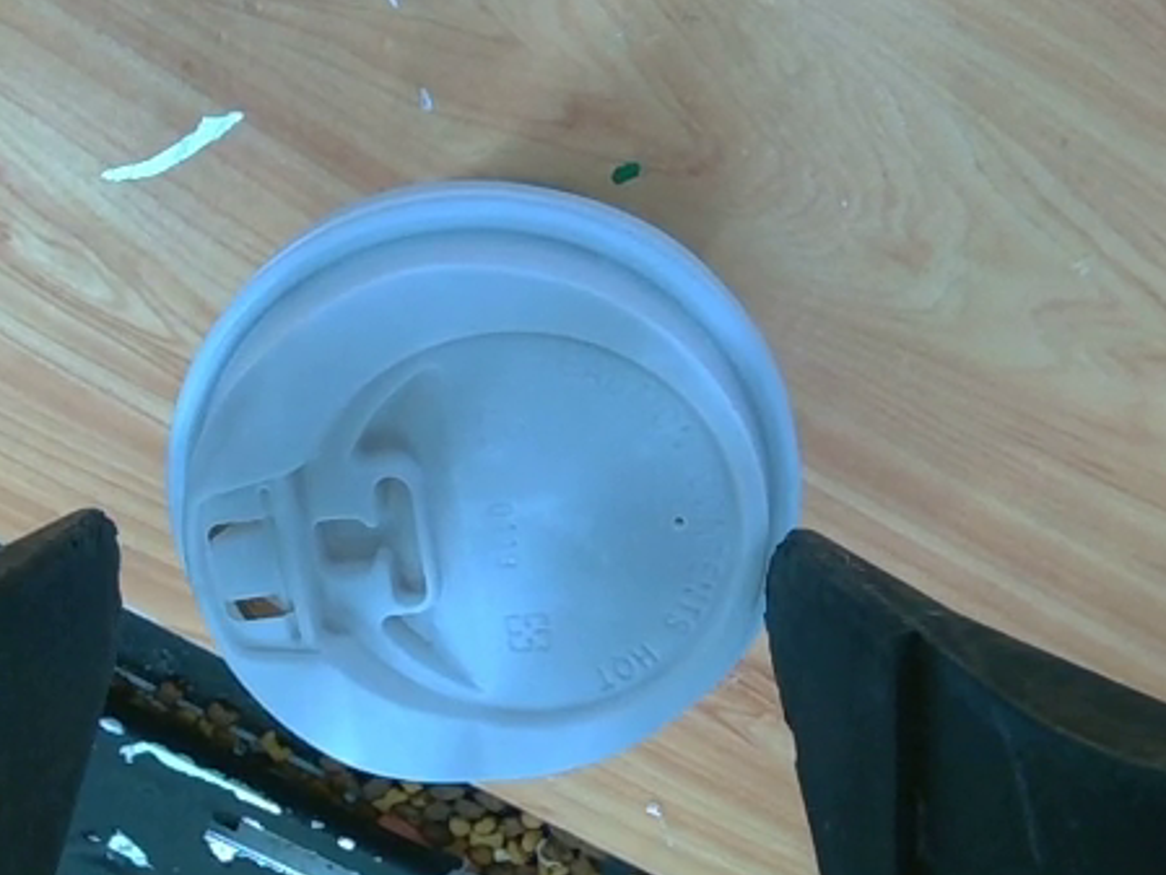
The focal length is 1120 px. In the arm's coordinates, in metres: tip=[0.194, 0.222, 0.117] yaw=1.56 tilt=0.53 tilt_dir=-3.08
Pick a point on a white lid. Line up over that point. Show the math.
White lid: pixel (484, 460)
Going straight down, the gripper lands at: (442, 531)
Offset right in the image ≈ 0.006 m
Offset up in the image ≈ 0.011 m
Image right, in the arm's axes = (cos(yaw), sin(yaw)) = (cos(1.56), sin(1.56)) = (0.011, 1.000)
Image up, in the arm's axes = (-sin(yaw), cos(yaw)) = (-1.000, 0.011)
Move = offset right × image right + offset up × image up = 0.006 × (0.011, 1.000) + 0.011 × (-1.000, 0.011) = (-0.011, 0.006) m
Target = tip + move = (0.194, 0.222) + (-0.011, 0.006) = (0.183, 0.228) m
Distance to move = √((-0.011)² + 0.006²) = 0.013 m
Already lined up (within 0.02 m)? 0.013 < 0.02, so yes
